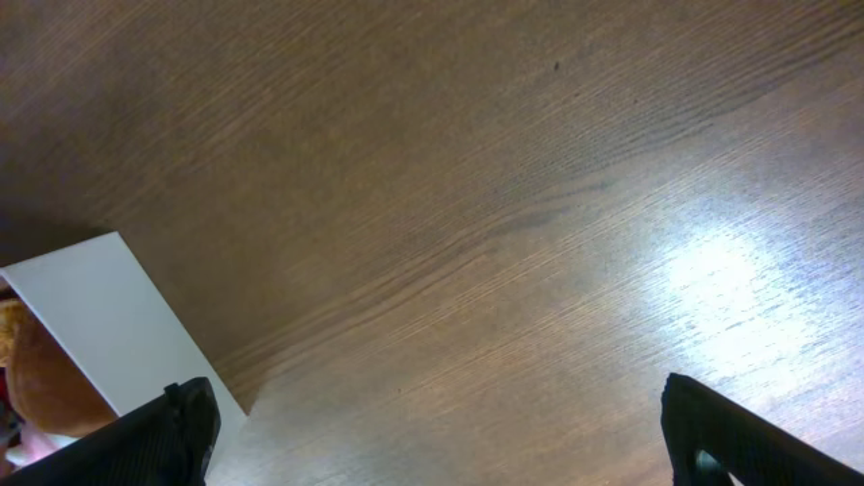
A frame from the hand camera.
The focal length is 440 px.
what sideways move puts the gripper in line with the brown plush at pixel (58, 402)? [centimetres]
Left by 26 cm.

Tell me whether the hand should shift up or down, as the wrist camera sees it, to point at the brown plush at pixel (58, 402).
Down.

